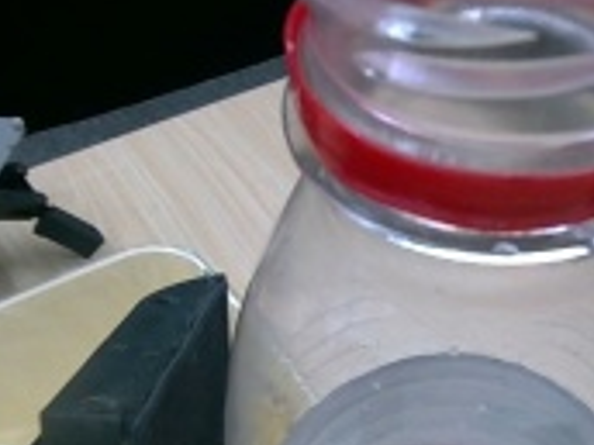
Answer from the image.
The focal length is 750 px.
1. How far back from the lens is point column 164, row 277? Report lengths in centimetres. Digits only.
33.2
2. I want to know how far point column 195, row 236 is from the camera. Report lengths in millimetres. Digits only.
539
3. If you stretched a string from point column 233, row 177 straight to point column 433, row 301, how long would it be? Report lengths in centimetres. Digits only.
52.2
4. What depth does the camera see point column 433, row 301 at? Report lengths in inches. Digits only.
2.6
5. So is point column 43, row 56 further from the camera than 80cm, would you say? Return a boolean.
True
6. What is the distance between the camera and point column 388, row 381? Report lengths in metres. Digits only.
0.070
